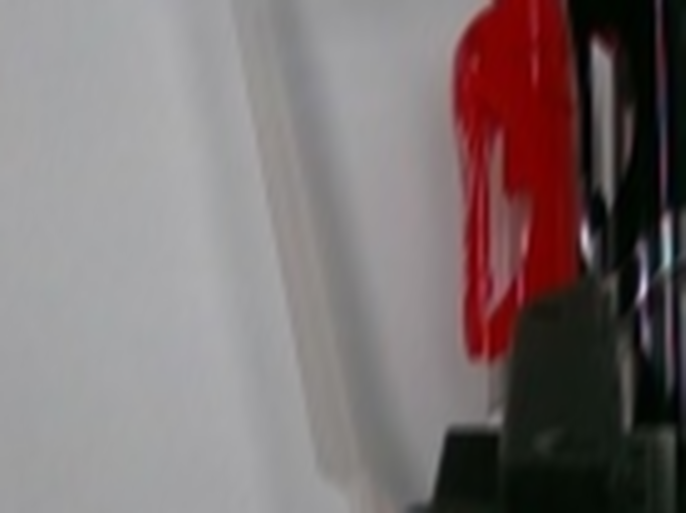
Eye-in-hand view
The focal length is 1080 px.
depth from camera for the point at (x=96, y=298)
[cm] Roughly 14.8 cm.
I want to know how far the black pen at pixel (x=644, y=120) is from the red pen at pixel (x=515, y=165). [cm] My estimate is 2.0 cm.
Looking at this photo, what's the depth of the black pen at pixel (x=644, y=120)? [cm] The black pen at pixel (x=644, y=120) sits about 10.6 cm away.
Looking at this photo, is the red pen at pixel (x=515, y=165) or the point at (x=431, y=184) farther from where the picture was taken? The point at (x=431, y=184) is further away.
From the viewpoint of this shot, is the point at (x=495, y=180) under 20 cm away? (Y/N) Y
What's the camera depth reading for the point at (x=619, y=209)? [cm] Looks like 10.5 cm.
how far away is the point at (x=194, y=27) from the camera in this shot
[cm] I'd estimate 16.2 cm.
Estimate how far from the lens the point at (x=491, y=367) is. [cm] Looks like 13.0 cm.
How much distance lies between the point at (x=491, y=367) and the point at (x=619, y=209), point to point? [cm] I'd say 3.3 cm.
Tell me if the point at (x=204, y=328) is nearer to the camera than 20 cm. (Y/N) Y
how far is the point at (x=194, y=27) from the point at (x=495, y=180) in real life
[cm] About 5.8 cm apart.
